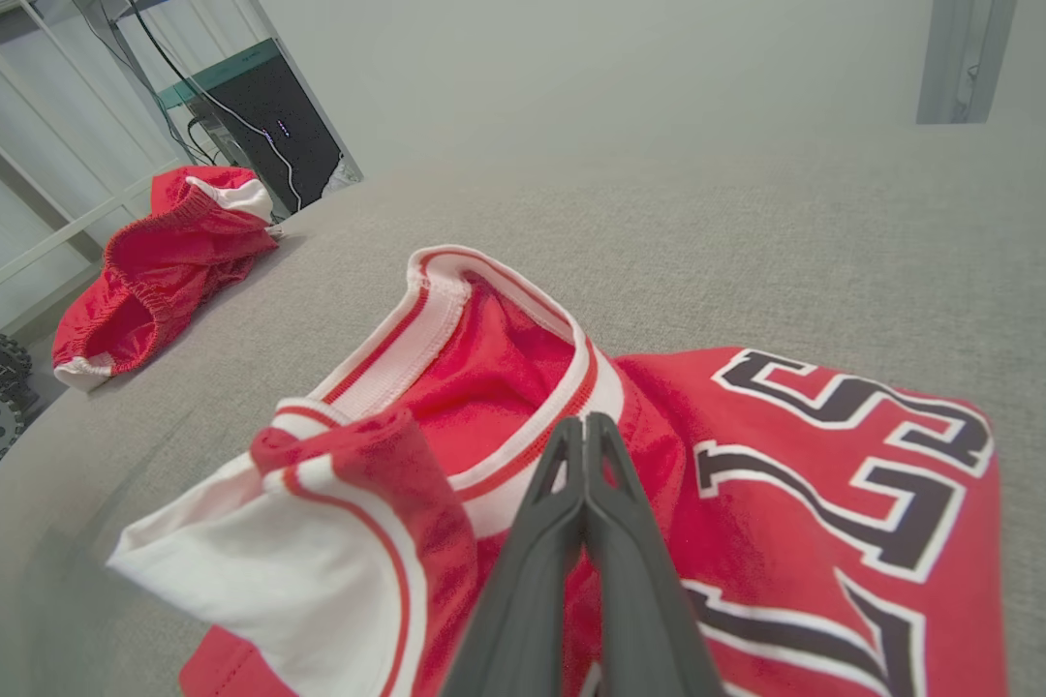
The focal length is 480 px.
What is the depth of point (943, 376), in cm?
14.1
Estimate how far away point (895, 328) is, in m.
0.158
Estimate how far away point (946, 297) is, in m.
0.160
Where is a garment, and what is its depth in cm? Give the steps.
Position in the image: (184, 253)
Endpoints: (53, 356), (255, 178)
Size in the image = √((255 − 53)² + (356 − 178)²) = 269 px
Actual size ≈ 19.3 cm
Depth = focal length × actual size ÷ size in the image = 480 × 19.3 ÷ 269 = 34.4 cm
